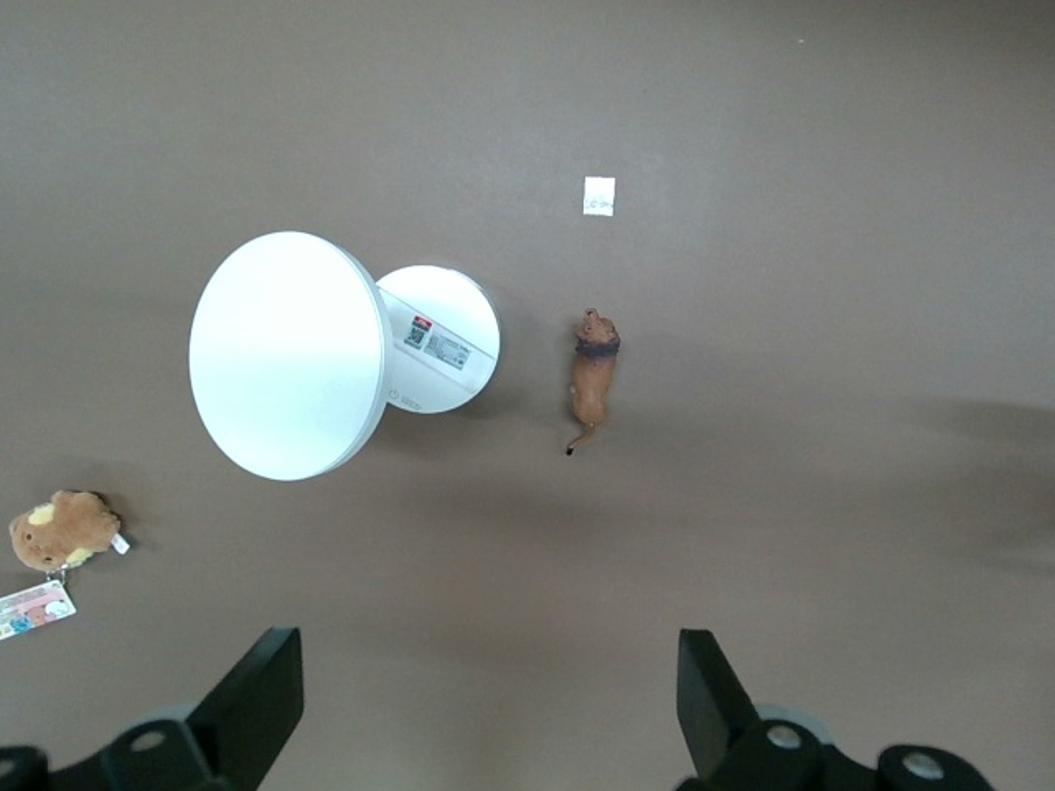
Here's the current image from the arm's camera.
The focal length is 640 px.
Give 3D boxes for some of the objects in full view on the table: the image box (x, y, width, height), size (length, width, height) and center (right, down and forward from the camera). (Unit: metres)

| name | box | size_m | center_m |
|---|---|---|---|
| white round lamp | [188, 232, 311, 249] | [0.135, 0.113, 0.257] | [-0.095, -0.032, 0.410] |
| brown animal figurine | [565, 308, 55, 148] | [0.113, 0.030, 0.068] | [0.050, -0.009, 0.508] |
| brown plush toy | [10, 491, 110, 81] | [0.069, 0.060, 0.043] | [-0.395, 0.115, 0.552] |

